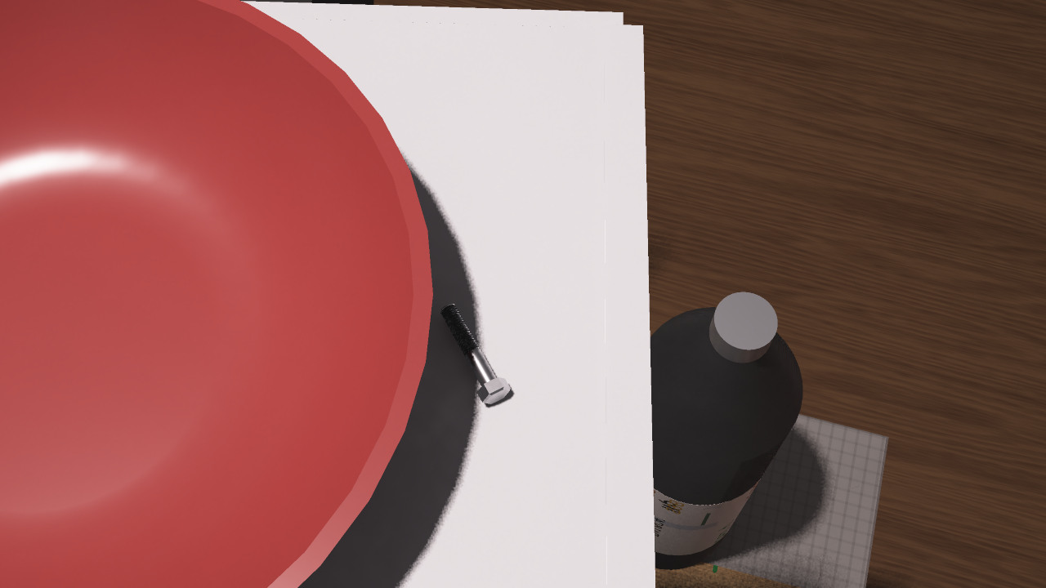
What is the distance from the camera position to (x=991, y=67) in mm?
2145

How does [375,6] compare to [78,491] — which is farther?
[375,6]

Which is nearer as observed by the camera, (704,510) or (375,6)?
(375,6)

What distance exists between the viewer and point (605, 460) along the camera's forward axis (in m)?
0.209

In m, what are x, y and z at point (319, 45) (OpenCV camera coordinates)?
(-0.040, -0.049, 0.245)

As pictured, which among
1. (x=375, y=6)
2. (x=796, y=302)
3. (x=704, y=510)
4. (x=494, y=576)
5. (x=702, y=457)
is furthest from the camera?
(x=796, y=302)

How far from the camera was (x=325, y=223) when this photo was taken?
214mm

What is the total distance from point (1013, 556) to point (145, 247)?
177.3 centimetres

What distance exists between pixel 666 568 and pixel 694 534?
0.089m

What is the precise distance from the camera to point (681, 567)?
2.773ft

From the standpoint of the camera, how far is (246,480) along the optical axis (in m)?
0.200

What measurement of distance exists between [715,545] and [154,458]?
2.196ft

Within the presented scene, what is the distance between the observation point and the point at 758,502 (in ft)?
2.867

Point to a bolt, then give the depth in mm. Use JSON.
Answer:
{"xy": [475, 358], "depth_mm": 212}

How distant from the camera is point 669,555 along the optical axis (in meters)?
0.816

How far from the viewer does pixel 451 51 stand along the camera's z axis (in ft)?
0.803

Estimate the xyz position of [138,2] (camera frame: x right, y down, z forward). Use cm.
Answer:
(-6.8, -5.1, 22.0)

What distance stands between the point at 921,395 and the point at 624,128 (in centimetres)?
175.1
